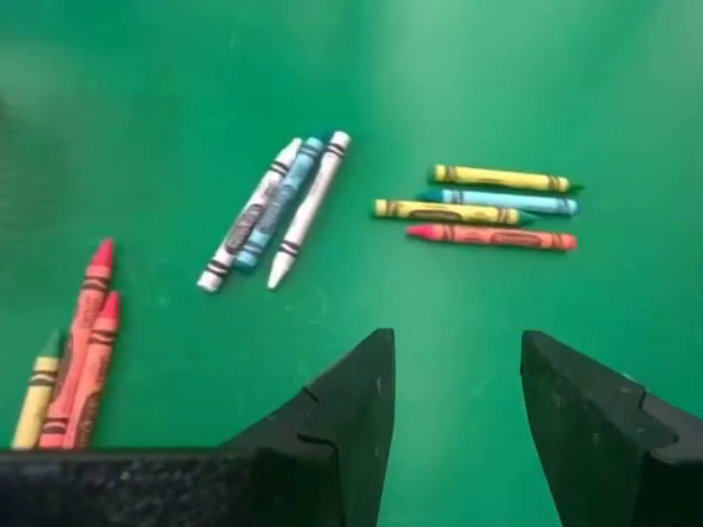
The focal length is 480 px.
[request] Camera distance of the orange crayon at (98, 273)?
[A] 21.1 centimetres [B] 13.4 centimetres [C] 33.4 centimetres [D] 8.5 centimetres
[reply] A
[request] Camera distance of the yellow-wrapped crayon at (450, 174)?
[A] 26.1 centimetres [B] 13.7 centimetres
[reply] A
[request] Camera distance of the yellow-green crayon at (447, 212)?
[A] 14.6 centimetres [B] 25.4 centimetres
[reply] B
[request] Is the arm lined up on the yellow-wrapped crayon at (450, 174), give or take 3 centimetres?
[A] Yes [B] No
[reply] A
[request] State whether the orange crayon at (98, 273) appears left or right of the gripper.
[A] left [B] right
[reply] A
